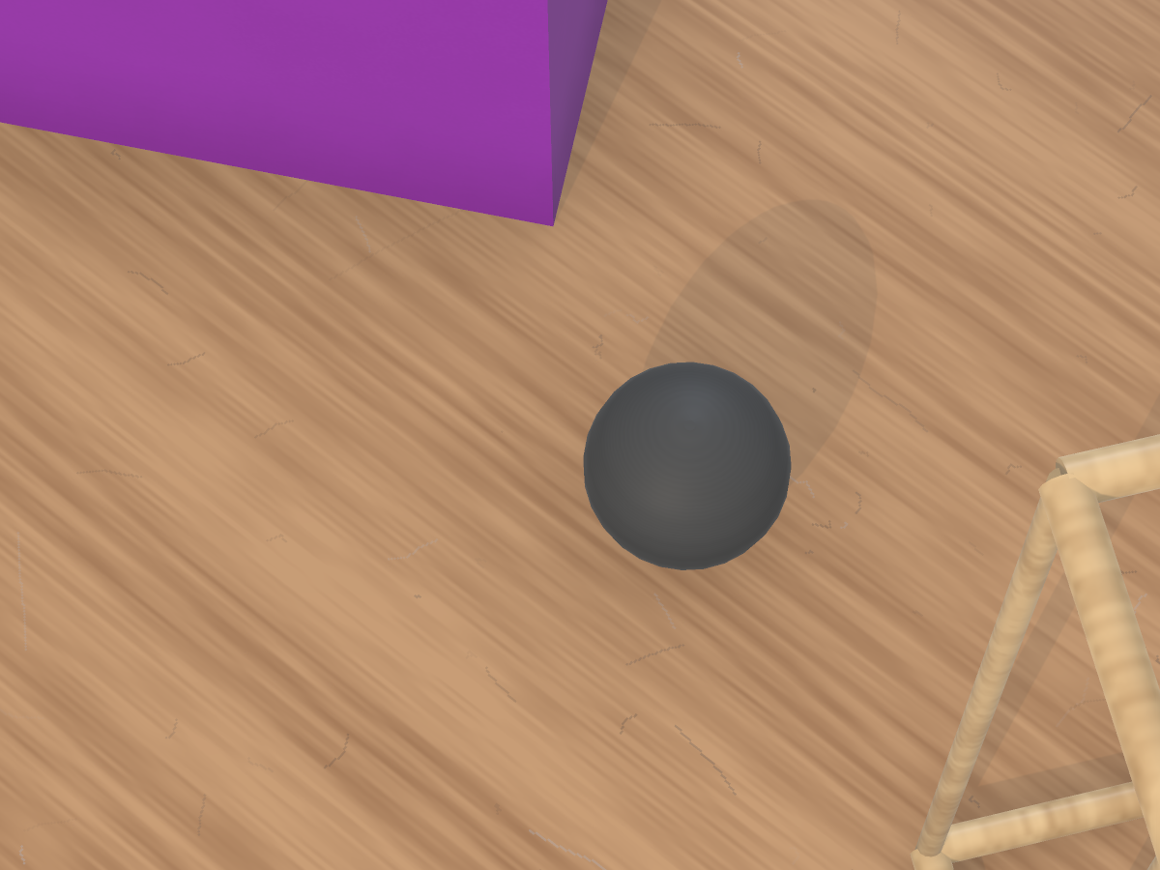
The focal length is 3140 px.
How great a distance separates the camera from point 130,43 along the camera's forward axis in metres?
0.61

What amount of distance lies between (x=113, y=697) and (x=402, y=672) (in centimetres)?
5.6

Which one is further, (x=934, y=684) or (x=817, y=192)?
(x=817, y=192)

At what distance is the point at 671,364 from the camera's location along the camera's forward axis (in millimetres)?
598

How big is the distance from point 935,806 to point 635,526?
78 millimetres

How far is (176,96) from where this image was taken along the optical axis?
627mm

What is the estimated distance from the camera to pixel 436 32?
581 mm

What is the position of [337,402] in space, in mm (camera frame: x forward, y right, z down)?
(630, -48, -6)

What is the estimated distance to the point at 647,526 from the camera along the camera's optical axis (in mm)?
588

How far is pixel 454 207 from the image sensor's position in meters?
0.65

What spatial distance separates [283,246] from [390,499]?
0.06 meters

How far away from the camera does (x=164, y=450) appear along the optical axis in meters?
0.63

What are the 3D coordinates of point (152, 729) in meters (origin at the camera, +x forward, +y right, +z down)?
(0.603, -0.082, 0.056)

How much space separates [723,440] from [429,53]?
91 millimetres

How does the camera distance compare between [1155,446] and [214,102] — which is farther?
[214,102]

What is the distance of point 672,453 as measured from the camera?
58.3 cm

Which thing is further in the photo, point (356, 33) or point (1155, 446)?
point (356, 33)
